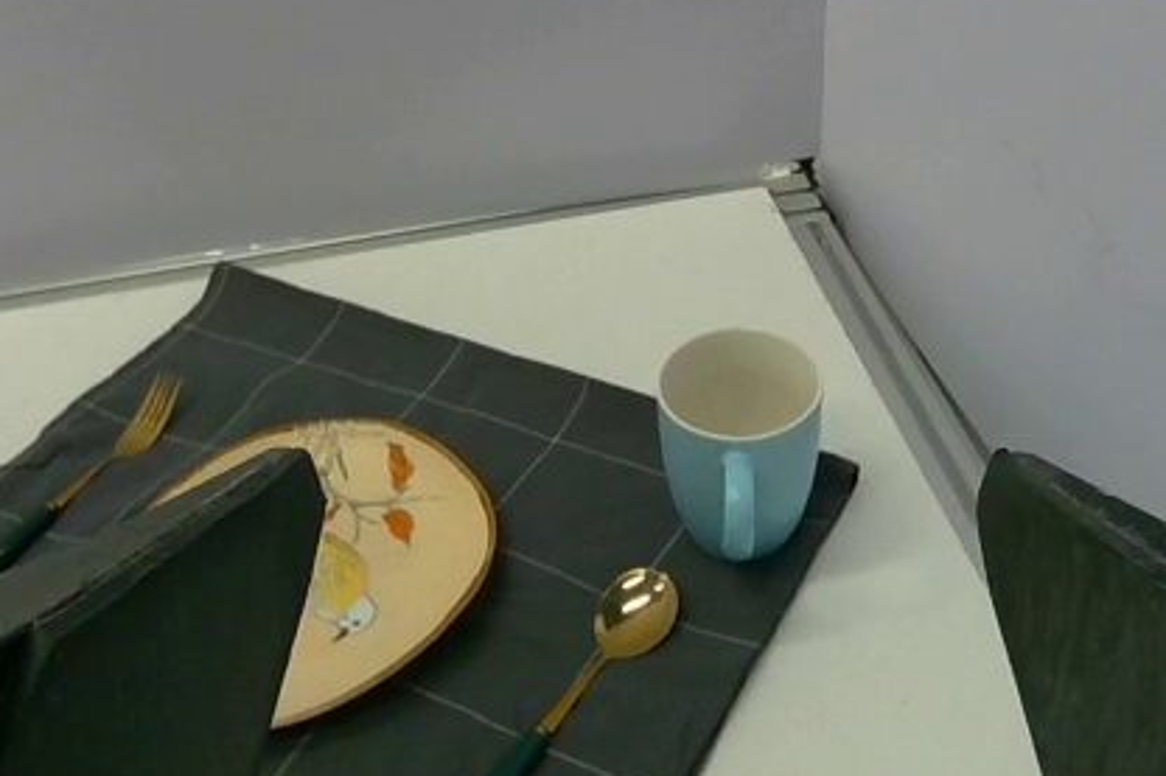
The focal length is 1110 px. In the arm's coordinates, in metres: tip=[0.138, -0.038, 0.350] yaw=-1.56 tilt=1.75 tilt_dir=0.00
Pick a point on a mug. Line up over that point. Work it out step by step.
Mug: pixel (741, 446)
Going straight down, the gripper lands: below the picture
Offset right in the picture ≈ 0.027 m
Offset up in the picture ≈ 0.258 m
Picture right, in the arm's axes = (cos(yaw), sin(yaw)) = (cos(-1.56), sin(-1.56)) = (0.011, -1.000)
Picture up, in the arm's axes = (-sin(yaw), cos(yaw)) = (1.000, 0.011)
Move = offset right · picture right + offset up · picture up = 0.027 · (0.011, -1.000) + 0.258 · (1.000, 0.011) = (0.258, -0.024) m
New position = tip + move = (0.138, -0.038) + (0.258, -0.024) = (0.396, -0.062) m
Distance to move = √(0.258² + (-0.024)²) = 0.259 m
Already lined up (within 0.02 m)? 0.259 ≥ 0.02, so no
